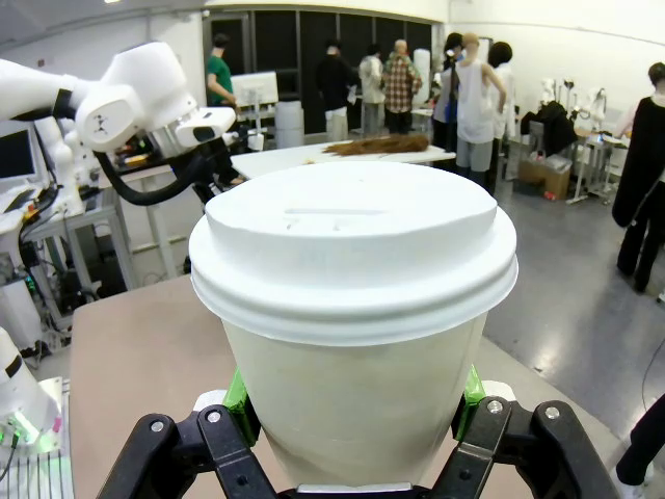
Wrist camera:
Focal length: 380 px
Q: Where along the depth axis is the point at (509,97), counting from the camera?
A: Looks like 305 cm.
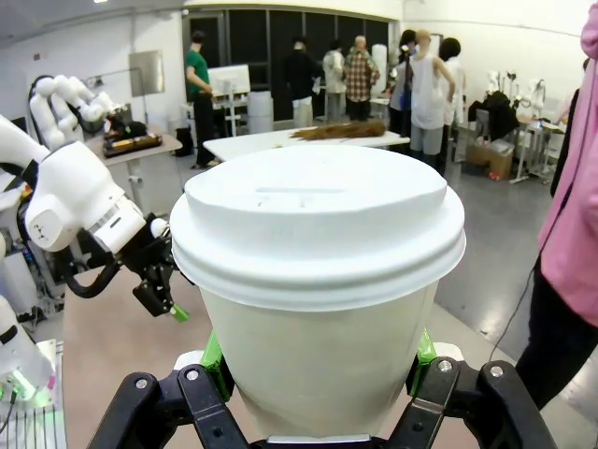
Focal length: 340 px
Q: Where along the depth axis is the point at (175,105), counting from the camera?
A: Looks like 585 cm.
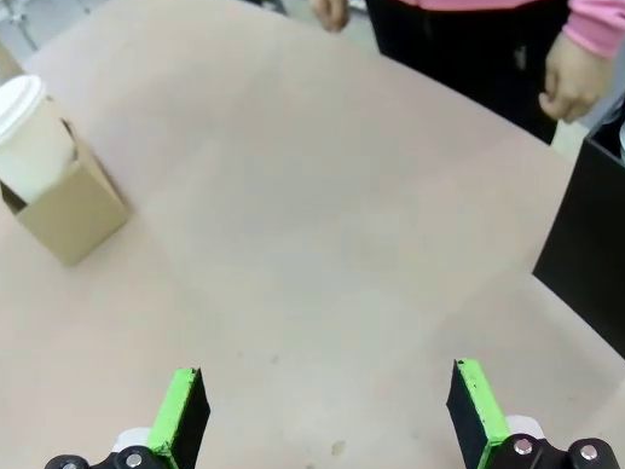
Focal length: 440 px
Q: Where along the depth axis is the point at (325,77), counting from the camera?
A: Looks like 48 cm.
